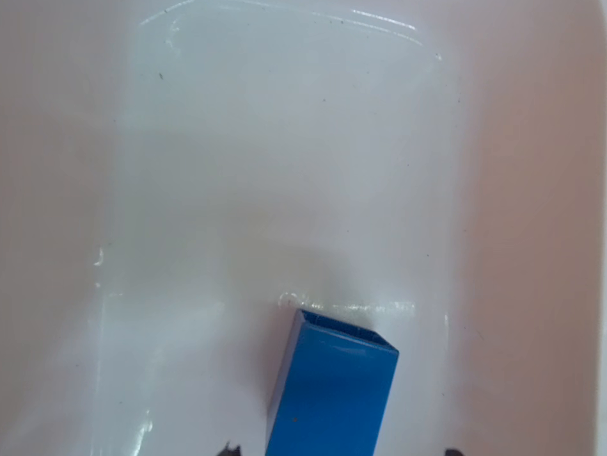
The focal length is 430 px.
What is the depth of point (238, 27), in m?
0.160
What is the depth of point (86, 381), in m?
0.144
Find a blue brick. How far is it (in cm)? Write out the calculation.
Position in the image: (331, 395)
Opposite edges: (275, 387), (384, 416)
Apparent size = √((384 − 275)² + (416 − 387)²) = 113 px
True size ≈ 3.4 cm
Distance = focal length × true size ÷ apparent size = 430 × 3.4 ÷ 113 = 12.9 cm
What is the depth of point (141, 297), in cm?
15.0
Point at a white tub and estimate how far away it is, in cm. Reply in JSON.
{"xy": [35, 182], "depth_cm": 11.7}
